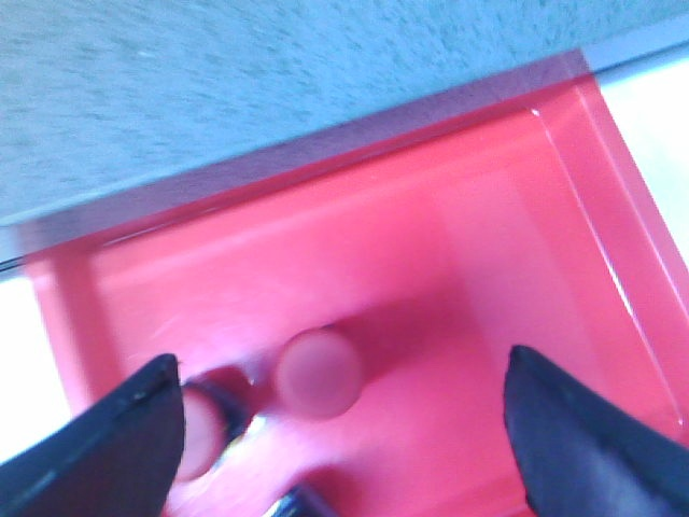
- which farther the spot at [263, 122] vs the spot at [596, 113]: the spot at [596, 113]
